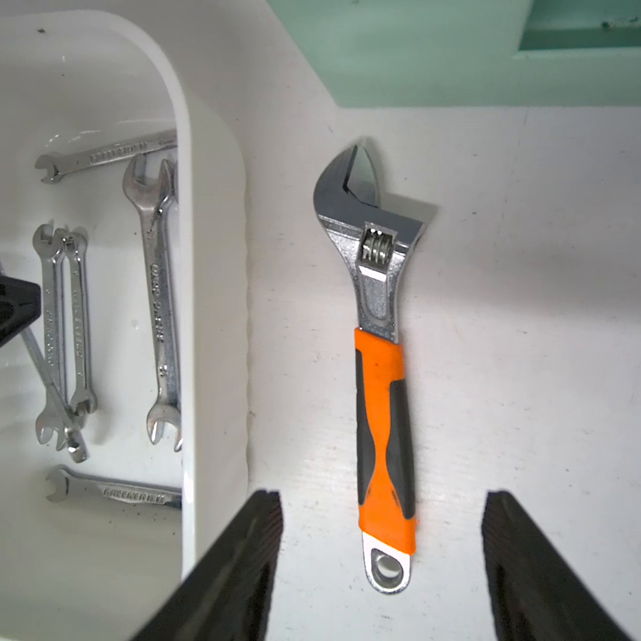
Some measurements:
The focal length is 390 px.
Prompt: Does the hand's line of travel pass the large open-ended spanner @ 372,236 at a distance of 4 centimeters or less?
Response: Yes

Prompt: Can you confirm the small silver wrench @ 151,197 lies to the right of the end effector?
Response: No

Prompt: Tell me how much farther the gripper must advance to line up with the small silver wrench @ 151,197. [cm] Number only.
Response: 14.9

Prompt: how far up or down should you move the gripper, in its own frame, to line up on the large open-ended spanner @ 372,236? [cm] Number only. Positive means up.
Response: 2.6

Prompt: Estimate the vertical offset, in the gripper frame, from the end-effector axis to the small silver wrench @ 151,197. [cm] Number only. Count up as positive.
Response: 3.4

